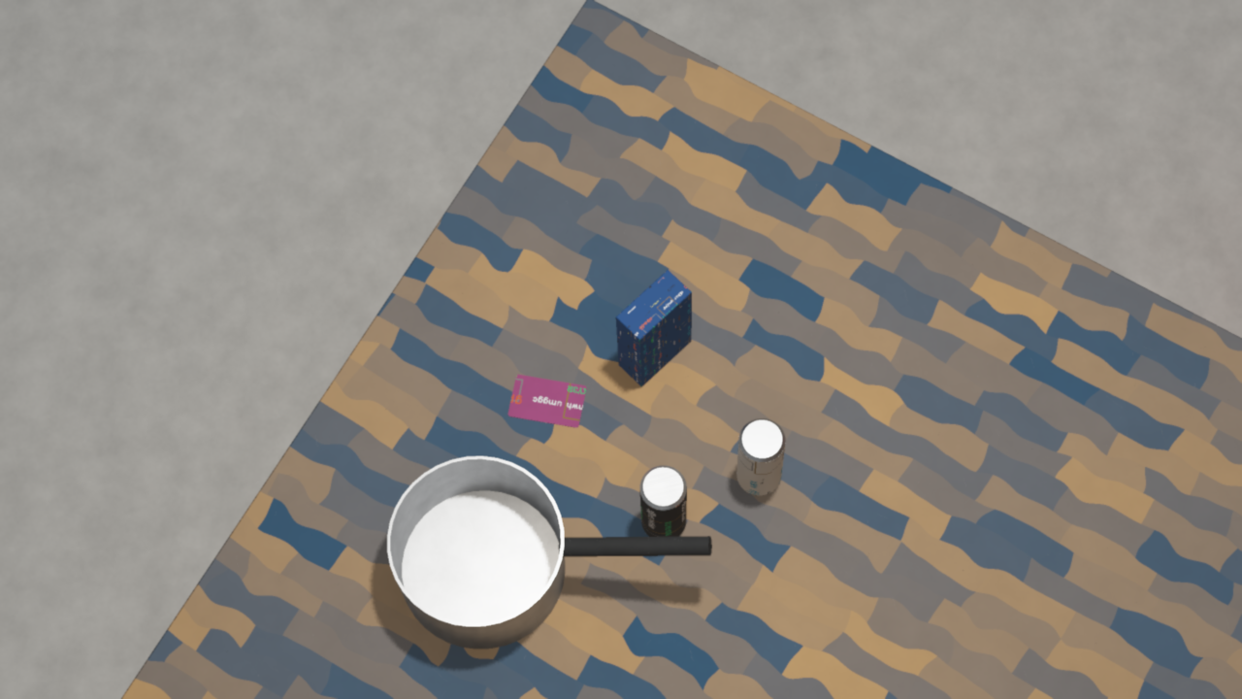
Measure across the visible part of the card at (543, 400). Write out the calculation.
True span: about 8.4 cm
Endpoints: (512, 395), (581, 406)
Span in the image = sqrt((581 - 512)^2 + (406 - 395)^2) = 70 px
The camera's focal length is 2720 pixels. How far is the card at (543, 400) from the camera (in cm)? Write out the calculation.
Depth = focal length * true span / span in the image = 2720 * 8.4 / 70 = 326.4 cm
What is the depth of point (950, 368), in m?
3.251
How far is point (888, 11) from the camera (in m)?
4.266
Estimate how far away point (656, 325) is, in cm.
310.8
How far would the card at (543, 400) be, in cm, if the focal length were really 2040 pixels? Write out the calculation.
Depth = focal length * true span / span in the image = 2040 * 8.4 / 70 = 244.8 cm
